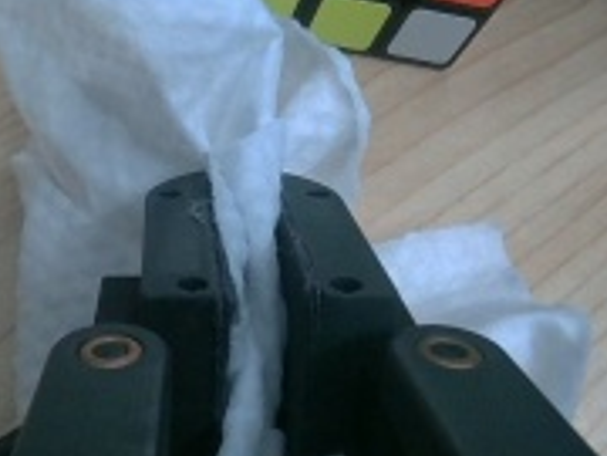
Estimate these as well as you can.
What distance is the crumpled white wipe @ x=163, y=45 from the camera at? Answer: about 91 millimeters
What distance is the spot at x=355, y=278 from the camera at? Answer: about 80 millimeters
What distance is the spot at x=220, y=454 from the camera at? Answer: about 80 millimeters
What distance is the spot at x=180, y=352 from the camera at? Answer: about 77 millimeters
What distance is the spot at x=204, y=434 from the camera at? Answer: about 80 millimeters
